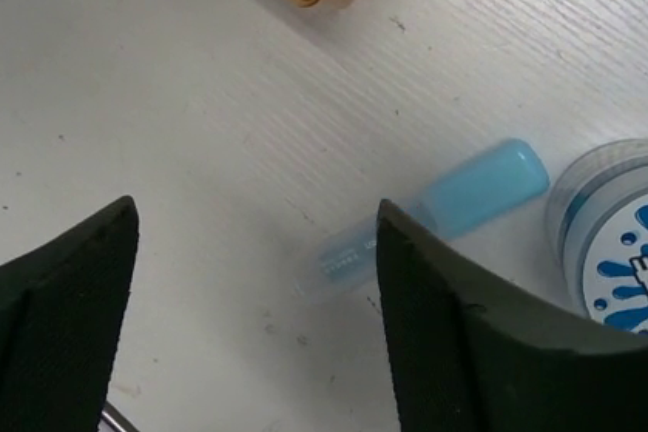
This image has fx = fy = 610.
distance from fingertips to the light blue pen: 12.3 centimetres.
